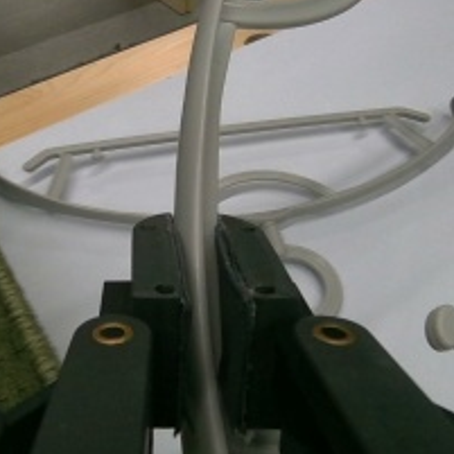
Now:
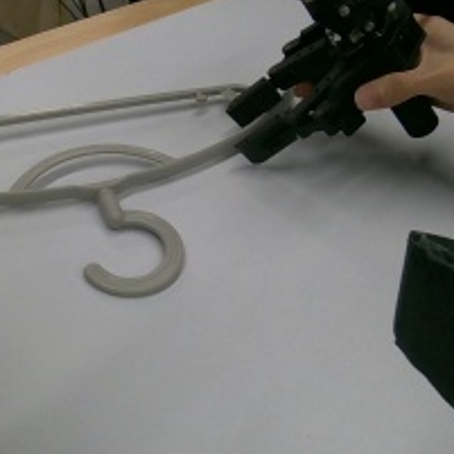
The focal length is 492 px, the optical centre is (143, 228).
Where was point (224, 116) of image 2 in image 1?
[383, 142]
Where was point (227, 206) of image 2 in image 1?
[385, 248]
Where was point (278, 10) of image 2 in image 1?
[448, 5]
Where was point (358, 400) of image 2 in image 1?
out of view
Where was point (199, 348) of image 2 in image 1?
hidden
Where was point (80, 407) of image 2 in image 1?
hidden
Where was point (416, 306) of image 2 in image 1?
on the gripper
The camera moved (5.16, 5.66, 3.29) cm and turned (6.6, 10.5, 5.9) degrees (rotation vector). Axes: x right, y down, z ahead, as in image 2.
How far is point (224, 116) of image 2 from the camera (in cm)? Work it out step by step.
Match in image 1: (383, 142)
Lens distortion: small
Without the rotation = (383, 142) rotated by (-6.6, -10.5, -5.9) degrees = (271, 185)
Disparity in y = 185 - 116 = 69 px
Pixels from centre = 185 - 228 = -43 px
Depth = (focal length * move down - pixels from centre * move ahead) / disparity = (492 * 5.66 - (-43) * 3.29) / 69 = (2784.72 - (-141.47)) / 69 = 2926.19 / 69 = 42.4 cm
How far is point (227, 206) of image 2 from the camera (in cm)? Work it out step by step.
Match in image 1: (385, 248)
Lens distortion: small
Without the rotation = (385, 248) rotated by (-6.6, -10.5, -5.9) degrees = (286, 283)
Disparity in y = 283 - 206 = 77 px
Pixels from centre = 283 - 228 = 55 px
Depth = (focal length * move down - pixels from centre * move ahead) / disparity = (492 * 5.66 - 55 * 3.29) / 77 = (2784.72 - 180.95) / 77 = 2603.77 / 77 = 33.8 cm
